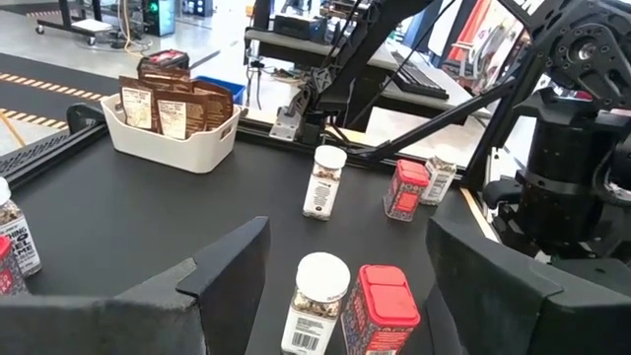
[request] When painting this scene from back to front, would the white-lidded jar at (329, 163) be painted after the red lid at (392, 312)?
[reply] No.
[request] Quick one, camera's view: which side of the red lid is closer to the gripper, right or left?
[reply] Left.
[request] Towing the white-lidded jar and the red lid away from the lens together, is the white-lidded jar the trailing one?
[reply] No.
